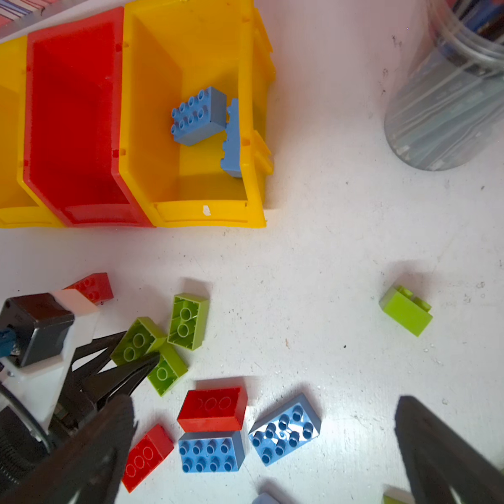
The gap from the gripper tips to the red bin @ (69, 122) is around 0.366 m.
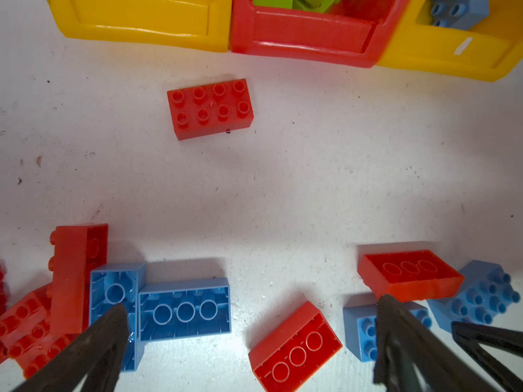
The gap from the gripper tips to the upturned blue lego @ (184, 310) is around 0.079 m.
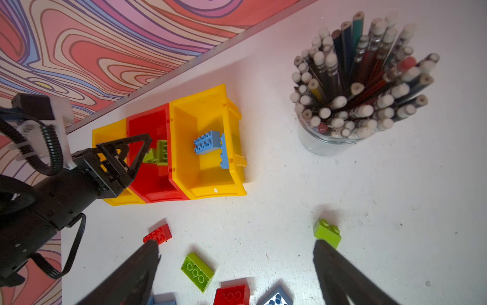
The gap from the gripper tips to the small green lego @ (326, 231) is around 0.218 m.
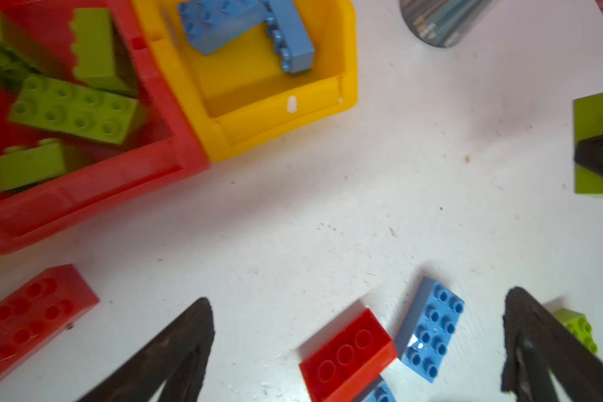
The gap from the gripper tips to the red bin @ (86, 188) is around 0.159 m.
